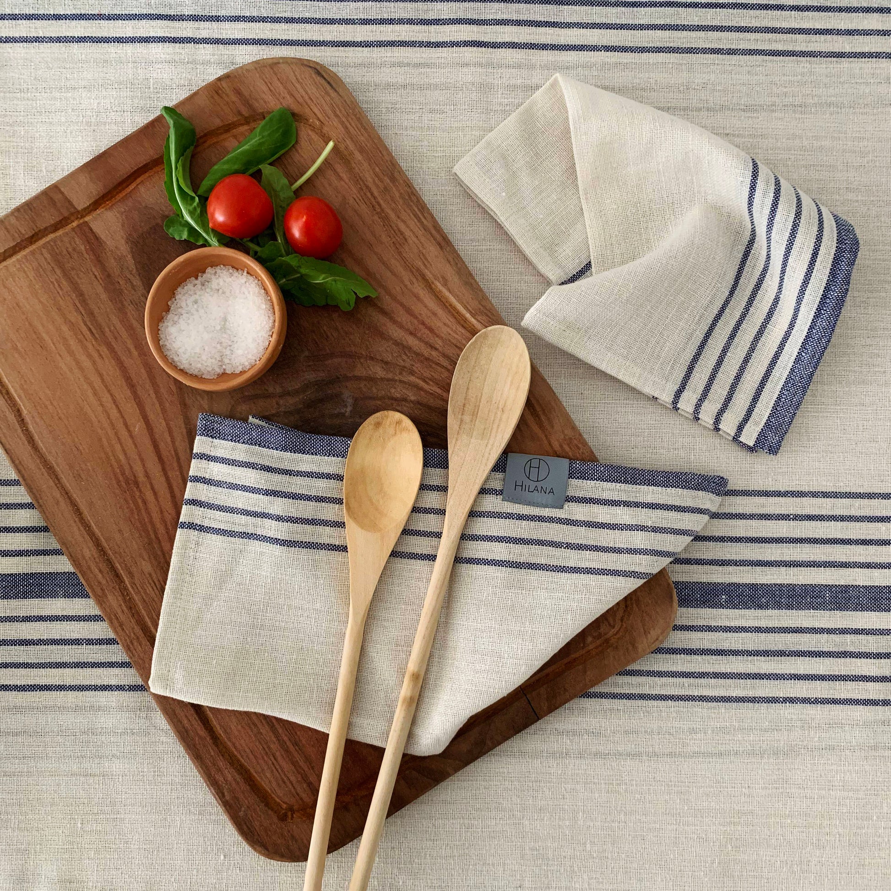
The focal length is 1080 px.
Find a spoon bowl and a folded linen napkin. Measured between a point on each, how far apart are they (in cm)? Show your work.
Spoon bowl: at (381, 473), depth ≈ 50.3 cm
Folded linen napkin: at (301, 579), depth ≈ 50.5 cm
Offset in the image plane ≈ 6.2 cm
Depth offset = 50.5 - 50.3 = 0.2 cm
Straight-line distance = √(offset in the image plane² + depth offset²) = √(6.2² + 0.2²) = 6.2 cm
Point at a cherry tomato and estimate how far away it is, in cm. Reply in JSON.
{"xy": [239, 207], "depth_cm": 49.7}
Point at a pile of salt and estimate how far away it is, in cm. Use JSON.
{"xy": [217, 323], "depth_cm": 49.6}
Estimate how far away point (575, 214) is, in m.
0.54
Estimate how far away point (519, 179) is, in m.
0.54
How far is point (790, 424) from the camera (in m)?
0.54
